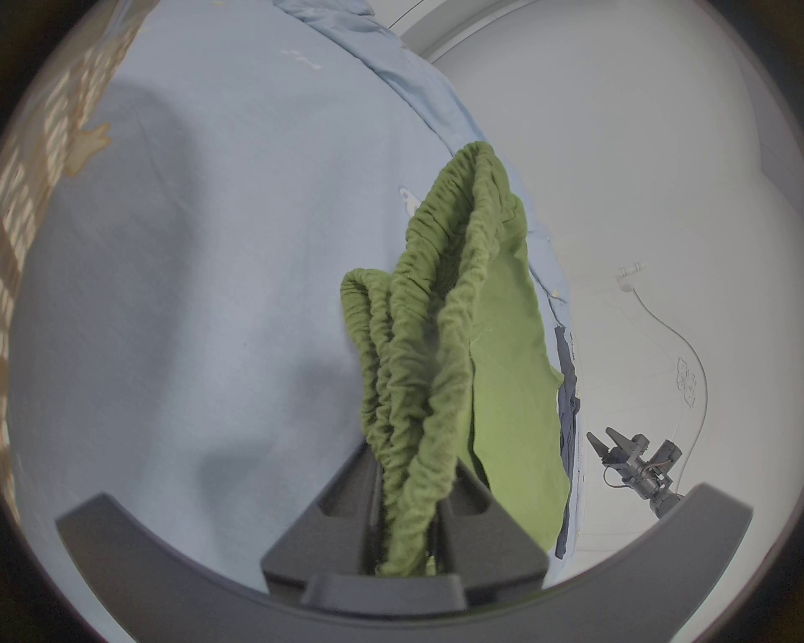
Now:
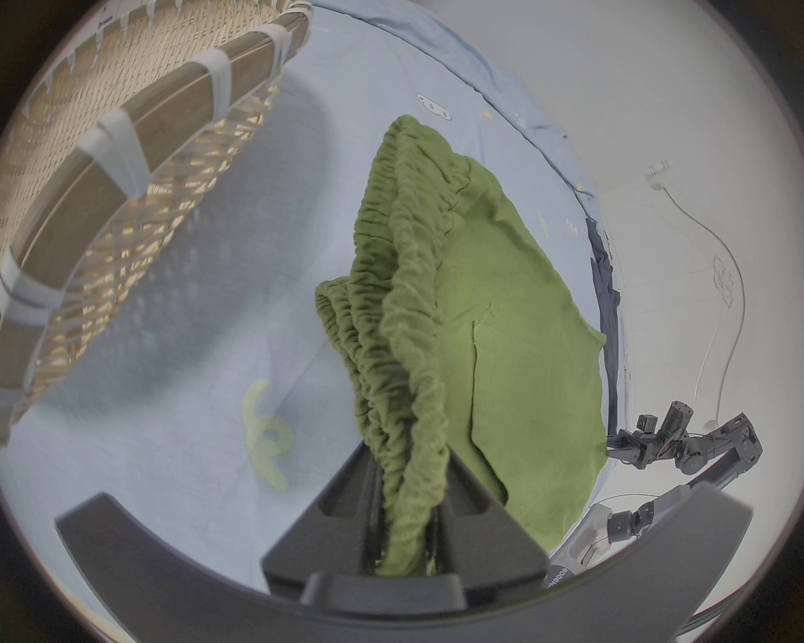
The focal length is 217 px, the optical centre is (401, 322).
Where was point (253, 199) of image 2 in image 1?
moved
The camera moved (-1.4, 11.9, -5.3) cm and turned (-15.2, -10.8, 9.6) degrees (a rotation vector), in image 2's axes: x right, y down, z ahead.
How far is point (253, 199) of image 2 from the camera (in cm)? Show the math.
Same point in image 1: it moved, so can't triangulate
Depth ~ 9.0 cm
